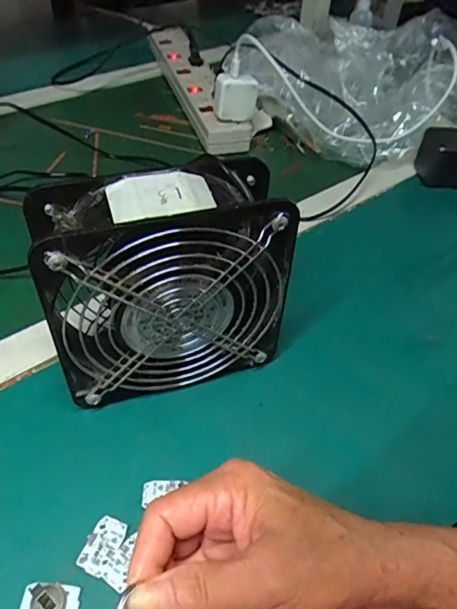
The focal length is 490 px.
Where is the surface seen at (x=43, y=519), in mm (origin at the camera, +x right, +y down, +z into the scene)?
(-108, 126, 284)

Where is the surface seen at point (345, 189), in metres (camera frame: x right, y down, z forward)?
(0.130, -0.128, 0.541)

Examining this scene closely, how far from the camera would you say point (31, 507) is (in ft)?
0.94

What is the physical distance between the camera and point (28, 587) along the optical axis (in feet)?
0.84

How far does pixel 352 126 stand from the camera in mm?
576

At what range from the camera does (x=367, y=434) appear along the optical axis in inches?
13.41

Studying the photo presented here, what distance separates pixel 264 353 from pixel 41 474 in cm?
16.9

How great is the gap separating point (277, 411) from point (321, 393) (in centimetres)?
3.7

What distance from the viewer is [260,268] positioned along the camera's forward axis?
0.29 m

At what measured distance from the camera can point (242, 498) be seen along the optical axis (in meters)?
0.21

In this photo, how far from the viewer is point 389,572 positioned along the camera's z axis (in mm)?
201

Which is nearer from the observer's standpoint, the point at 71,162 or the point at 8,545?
the point at 8,545

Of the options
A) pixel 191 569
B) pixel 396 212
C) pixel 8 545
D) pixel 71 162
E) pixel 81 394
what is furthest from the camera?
pixel 71 162

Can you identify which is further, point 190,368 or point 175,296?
point 190,368

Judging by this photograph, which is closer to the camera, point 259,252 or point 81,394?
point 259,252

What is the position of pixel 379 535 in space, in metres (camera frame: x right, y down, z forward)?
(0.066, 0.101, 0.212)

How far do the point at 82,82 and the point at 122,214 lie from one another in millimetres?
585

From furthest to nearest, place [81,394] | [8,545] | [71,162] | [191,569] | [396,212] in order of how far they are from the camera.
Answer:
[71,162]
[396,212]
[81,394]
[8,545]
[191,569]

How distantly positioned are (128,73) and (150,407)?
0.65m

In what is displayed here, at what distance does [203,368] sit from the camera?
342 mm

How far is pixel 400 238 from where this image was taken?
1.595 ft

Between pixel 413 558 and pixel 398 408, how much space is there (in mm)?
155

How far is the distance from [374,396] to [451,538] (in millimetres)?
141
